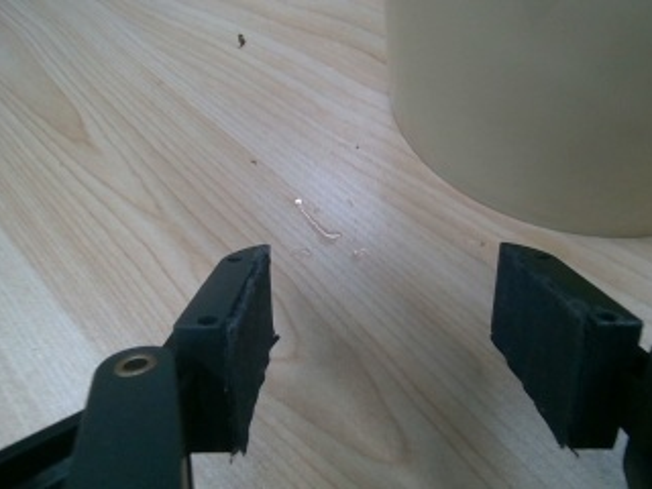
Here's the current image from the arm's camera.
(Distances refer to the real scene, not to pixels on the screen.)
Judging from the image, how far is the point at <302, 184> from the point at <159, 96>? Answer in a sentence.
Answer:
The distance separating the point at <302, 184> and the point at <159, 96> is roughly 7.8cm.
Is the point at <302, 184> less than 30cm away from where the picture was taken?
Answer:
Yes.
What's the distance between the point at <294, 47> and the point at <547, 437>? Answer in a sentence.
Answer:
The point at <547, 437> lies at a distance from the point at <294, 47> of about 17.2cm.
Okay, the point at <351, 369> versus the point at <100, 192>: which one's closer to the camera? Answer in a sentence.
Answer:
Of the two, the point at <351, 369> and the point at <100, 192>, the one nearest the camera is the point at <351, 369>.
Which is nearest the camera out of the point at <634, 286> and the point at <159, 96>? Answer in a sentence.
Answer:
Comparing the point at <634, 286> with the point at <159, 96>, the nearer to the camera is the point at <634, 286>.
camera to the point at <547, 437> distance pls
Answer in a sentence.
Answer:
The photo places the point at <547, 437> at a depth of 10.1cm.
